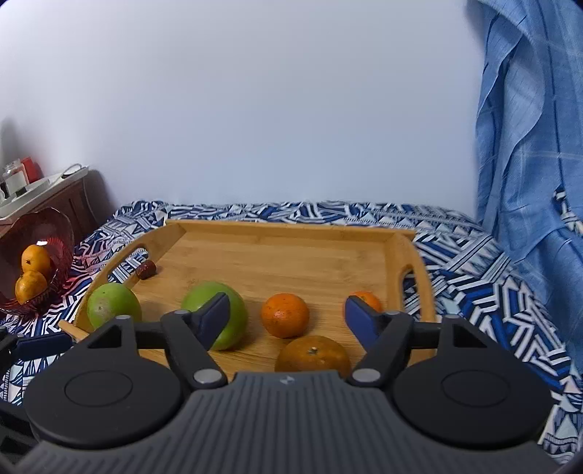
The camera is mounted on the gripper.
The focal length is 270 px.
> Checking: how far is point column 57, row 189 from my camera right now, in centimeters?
Somewhere near 47.1 centimeters.
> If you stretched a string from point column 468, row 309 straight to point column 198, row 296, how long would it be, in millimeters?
Close to 266 millimeters.
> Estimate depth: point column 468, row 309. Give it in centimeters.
Around 23.7 centimeters.
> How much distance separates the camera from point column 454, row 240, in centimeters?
About 35.8 centimeters.
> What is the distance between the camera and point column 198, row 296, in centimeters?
Point column 198, row 296 sits about 18.7 centimeters away.
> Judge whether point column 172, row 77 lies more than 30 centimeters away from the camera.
yes
